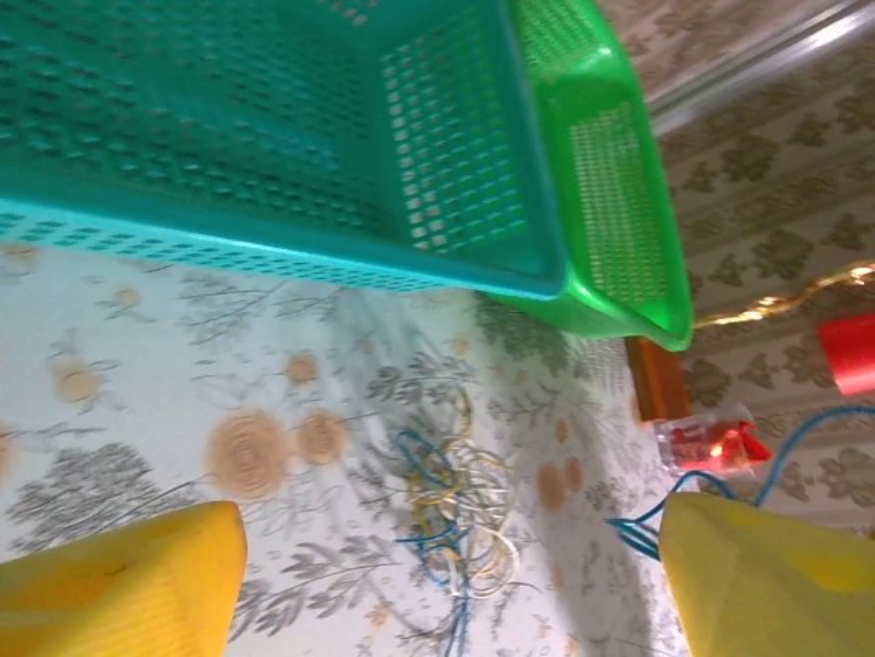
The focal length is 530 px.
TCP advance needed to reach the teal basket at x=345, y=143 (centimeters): 30.3
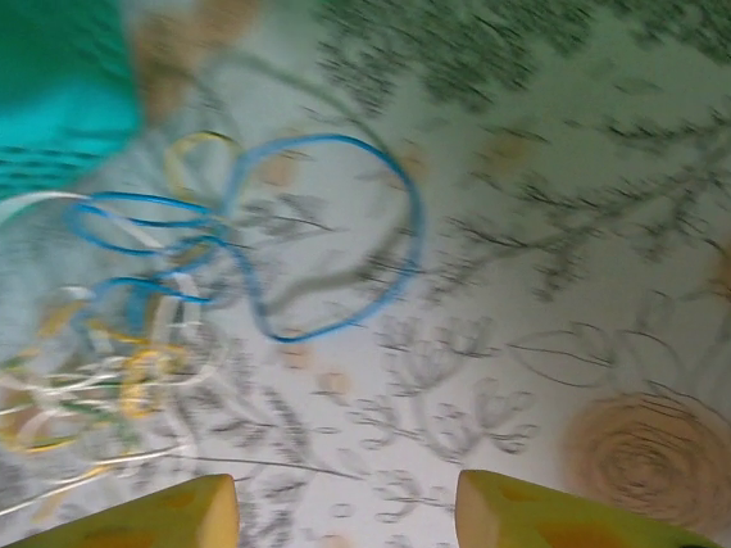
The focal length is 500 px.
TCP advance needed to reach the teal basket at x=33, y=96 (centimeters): 9.5
